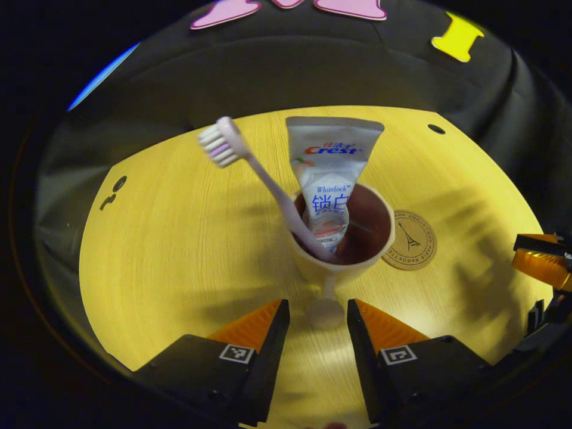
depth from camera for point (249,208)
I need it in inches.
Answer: 9.9 in
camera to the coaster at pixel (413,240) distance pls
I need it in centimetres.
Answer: 19.8 cm
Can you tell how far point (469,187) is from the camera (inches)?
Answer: 9.0 in
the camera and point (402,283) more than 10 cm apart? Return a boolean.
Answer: True
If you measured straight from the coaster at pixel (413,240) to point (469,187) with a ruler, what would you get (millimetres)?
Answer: 205 mm
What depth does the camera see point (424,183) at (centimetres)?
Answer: 24.5 cm
